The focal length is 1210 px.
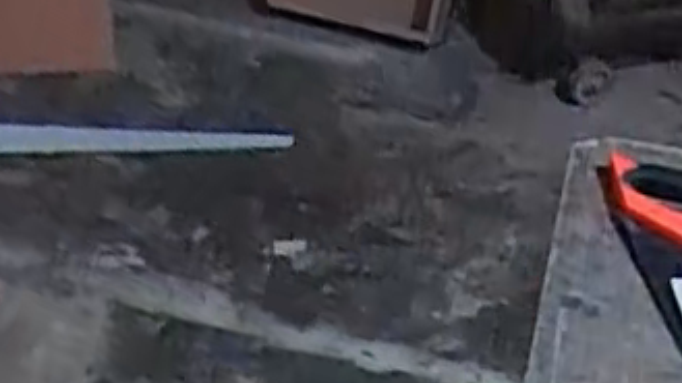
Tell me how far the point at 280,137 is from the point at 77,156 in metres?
0.397

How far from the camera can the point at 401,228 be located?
2.354 metres

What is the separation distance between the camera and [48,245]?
2318 mm

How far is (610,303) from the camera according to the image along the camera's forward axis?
989 mm

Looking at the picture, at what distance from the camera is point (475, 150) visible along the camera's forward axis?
2502mm

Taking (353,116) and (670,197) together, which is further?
(353,116)

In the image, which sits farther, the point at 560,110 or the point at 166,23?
the point at 166,23

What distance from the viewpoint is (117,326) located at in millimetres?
2108

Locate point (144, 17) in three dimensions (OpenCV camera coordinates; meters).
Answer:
(-0.434, -0.389, 2.822)

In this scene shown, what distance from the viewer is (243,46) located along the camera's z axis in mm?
2793

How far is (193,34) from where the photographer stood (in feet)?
9.244

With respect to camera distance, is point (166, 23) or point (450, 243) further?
point (166, 23)

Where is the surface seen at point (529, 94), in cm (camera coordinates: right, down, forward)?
(40.7, -21.3, 259.9)

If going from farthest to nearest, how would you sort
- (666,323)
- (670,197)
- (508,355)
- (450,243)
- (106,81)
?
1. (106,81)
2. (450,243)
3. (508,355)
4. (670,197)
5. (666,323)

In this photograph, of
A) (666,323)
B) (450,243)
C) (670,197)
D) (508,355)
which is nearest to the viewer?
(666,323)

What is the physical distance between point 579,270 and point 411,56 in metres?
1.636

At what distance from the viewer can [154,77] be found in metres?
2.761

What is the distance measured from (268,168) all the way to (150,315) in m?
0.466

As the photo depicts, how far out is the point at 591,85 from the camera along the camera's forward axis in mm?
2817

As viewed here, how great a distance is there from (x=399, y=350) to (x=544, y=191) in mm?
501

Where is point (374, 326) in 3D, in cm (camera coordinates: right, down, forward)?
(6.0, 24.3, 218.5)

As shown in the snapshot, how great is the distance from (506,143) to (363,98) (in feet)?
1.062

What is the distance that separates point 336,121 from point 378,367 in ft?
2.099
